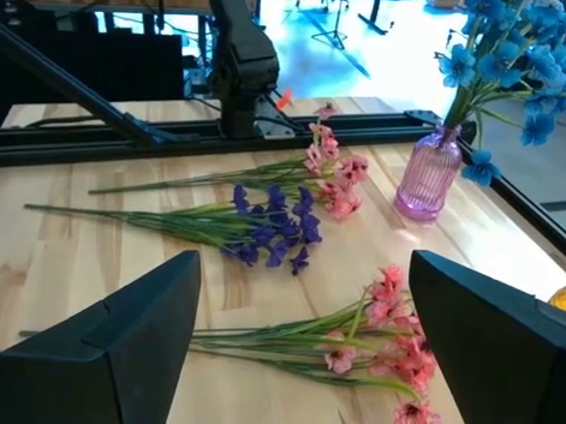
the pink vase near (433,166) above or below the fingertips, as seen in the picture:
above
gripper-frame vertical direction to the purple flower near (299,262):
down
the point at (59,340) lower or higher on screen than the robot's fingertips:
lower
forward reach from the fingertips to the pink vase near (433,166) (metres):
0.37
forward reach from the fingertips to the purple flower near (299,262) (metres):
0.29
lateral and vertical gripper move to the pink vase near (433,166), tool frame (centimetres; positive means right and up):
+18, -7
